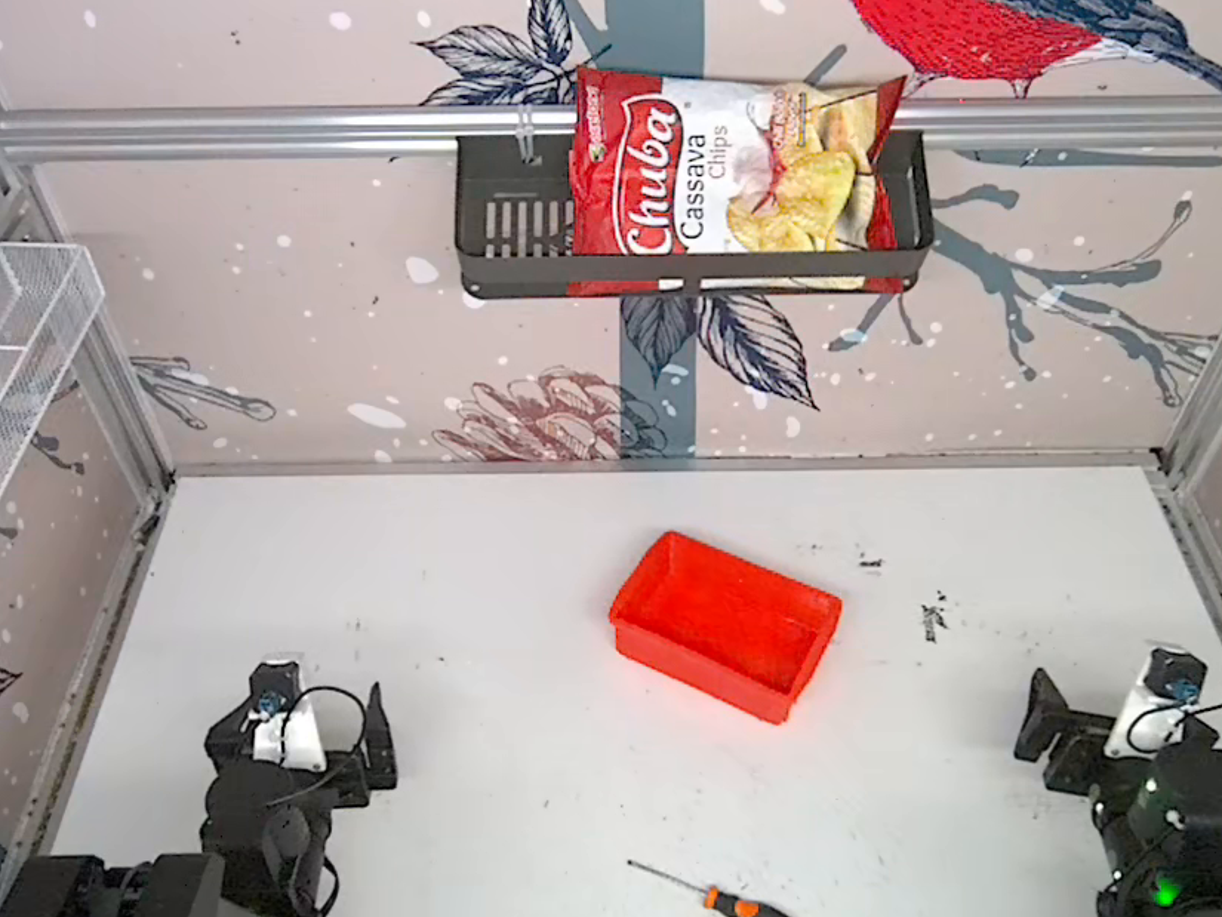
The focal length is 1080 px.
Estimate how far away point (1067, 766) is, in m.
0.835
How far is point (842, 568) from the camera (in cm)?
113.7
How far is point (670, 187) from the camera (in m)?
0.893
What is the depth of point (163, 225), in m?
1.053
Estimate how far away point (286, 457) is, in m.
1.266
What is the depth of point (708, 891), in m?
0.898
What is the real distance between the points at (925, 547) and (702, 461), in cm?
27.7
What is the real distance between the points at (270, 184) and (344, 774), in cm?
56.7
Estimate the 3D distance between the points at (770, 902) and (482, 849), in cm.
25.2
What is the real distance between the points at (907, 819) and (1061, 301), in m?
0.568
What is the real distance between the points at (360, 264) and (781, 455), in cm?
52.0
